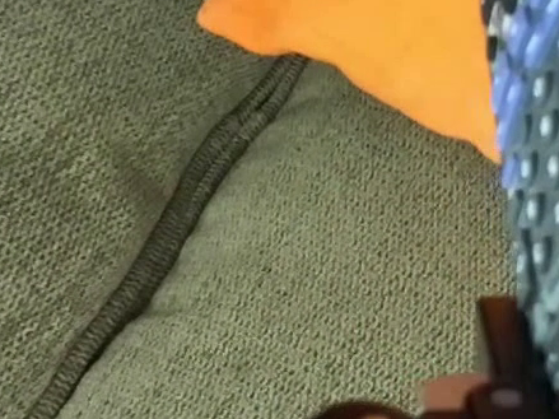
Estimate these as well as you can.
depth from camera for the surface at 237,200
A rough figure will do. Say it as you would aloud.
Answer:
Four hundred thirty-six millimetres.
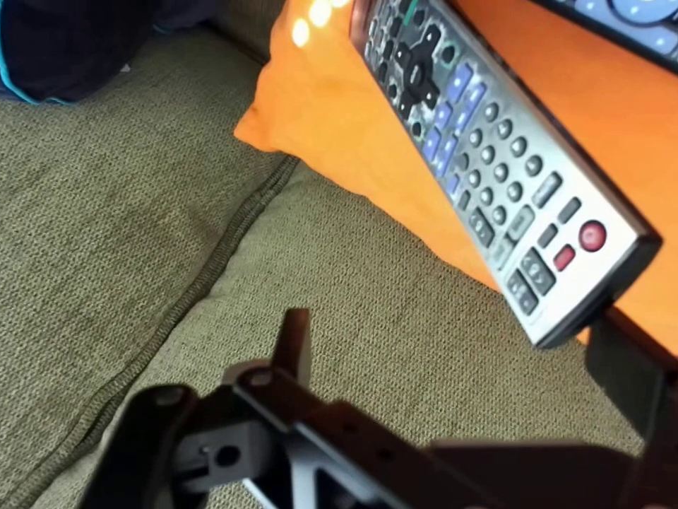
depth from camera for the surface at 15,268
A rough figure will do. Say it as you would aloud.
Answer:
Three hundred fifty-eight millimetres.
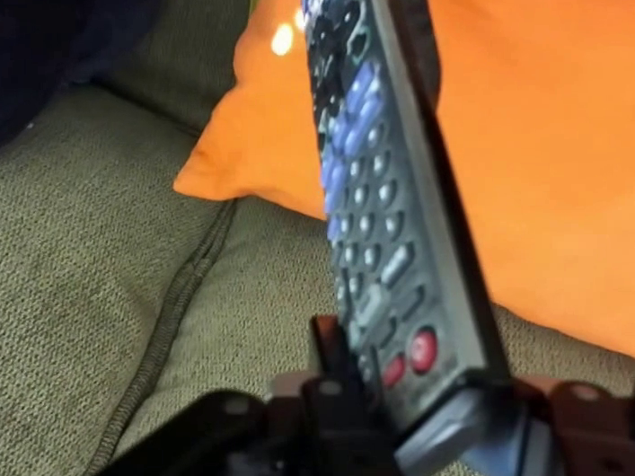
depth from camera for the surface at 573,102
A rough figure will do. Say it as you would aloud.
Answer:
Three hundred thirteen millimetres.
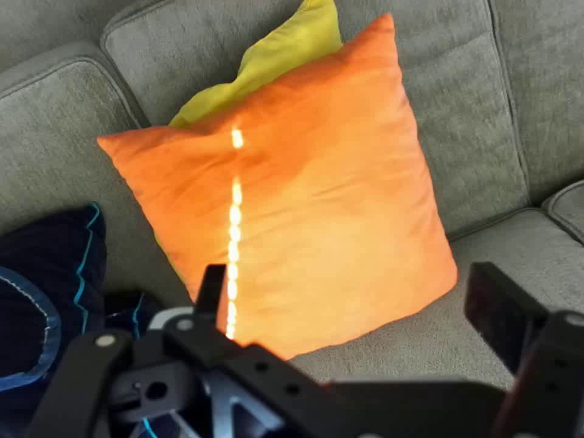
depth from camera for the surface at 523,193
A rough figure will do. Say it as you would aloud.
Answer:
Eight hundred twenty-two millimetres.
